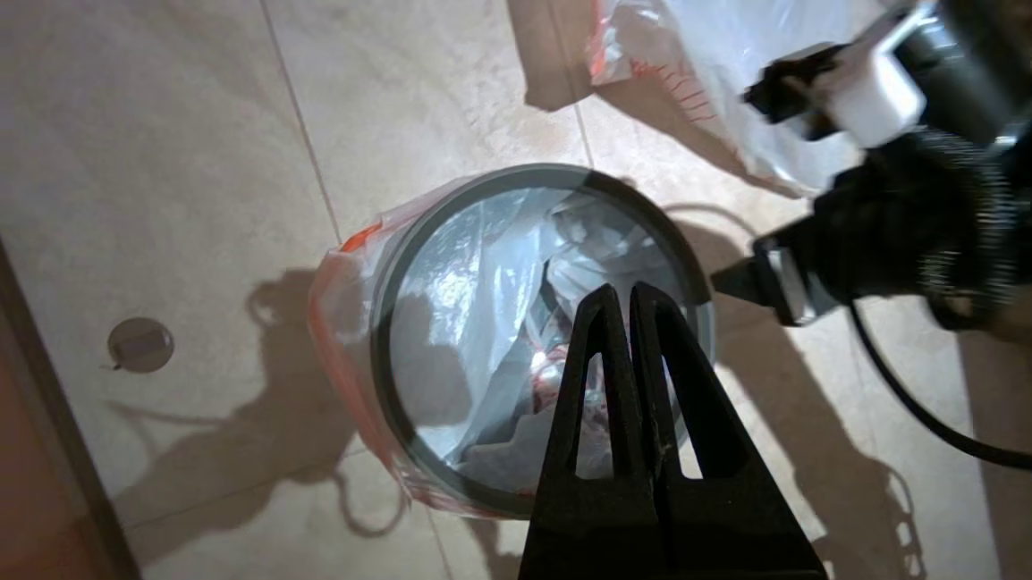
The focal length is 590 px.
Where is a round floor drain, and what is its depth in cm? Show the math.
Position in the image: (140, 344)
Opposite edges: (141, 316), (141, 373)
Span in the image = 373 − 316 = 57 px
Actual span ≈ 6.0 cm
Depth = focal length × actual span / span in the image = 590 × 6.0 / 57 = 62.1 cm
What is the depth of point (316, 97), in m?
0.647
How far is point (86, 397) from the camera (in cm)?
61.2
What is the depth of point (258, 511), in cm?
65.4
